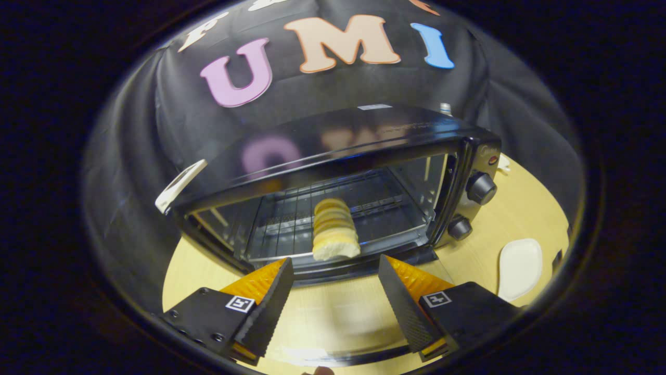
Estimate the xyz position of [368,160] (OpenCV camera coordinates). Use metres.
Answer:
(0.020, -0.024, 0.104)

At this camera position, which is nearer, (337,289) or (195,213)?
(195,213)

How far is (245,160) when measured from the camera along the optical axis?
0.468 ft

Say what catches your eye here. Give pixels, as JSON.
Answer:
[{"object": "pale wooden tabletop", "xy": [526, 208]}, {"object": "white oblong dish", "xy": [520, 266]}]

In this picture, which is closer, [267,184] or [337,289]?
[267,184]

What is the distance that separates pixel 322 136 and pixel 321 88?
0.46 metres

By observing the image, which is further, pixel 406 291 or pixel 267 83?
pixel 267 83

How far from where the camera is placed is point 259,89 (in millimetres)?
426

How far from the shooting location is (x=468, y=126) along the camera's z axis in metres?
0.12

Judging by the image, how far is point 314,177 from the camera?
10.6 cm

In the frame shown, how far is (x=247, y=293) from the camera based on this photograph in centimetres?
7.5

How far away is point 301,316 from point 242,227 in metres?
0.17

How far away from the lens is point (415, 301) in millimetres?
67

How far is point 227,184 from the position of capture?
0.11 m

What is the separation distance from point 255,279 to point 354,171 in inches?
4.31

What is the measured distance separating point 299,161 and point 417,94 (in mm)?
626

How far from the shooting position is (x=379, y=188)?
0.33 metres

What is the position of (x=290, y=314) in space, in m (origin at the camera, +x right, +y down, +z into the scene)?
(-0.067, 0.196, 0.176)
